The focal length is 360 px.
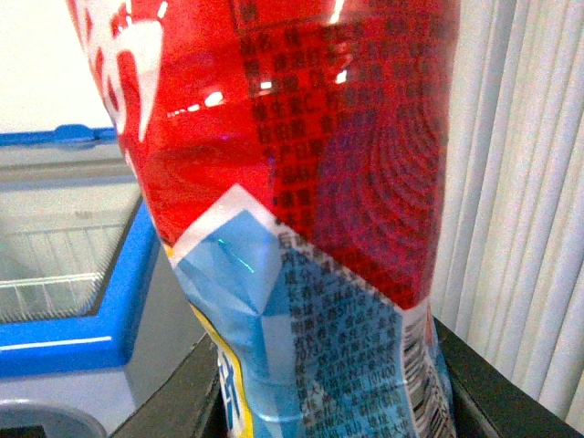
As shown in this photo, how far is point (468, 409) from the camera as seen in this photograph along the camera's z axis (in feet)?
0.215

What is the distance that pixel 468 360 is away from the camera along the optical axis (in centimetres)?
7.3

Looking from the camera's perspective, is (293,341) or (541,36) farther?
(541,36)

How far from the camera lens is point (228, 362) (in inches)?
2.53

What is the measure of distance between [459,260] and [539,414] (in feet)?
1.972

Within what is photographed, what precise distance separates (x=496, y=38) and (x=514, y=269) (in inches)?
11.80

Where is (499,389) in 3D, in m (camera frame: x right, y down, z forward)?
(0.038, 0.030, 0.066)

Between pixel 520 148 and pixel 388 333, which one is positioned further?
pixel 520 148

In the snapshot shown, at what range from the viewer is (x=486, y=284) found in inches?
21.68

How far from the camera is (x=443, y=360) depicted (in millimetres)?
72

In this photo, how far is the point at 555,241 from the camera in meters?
0.408

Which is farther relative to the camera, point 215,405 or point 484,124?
point 484,124

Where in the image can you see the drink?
[301, 182]

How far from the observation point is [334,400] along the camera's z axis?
0.063 metres

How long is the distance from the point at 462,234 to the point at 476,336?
0.561 ft

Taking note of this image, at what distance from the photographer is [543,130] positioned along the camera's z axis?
410mm

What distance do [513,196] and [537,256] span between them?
82mm

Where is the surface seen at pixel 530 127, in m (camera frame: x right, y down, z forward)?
(0.283, -0.114, 0.427)
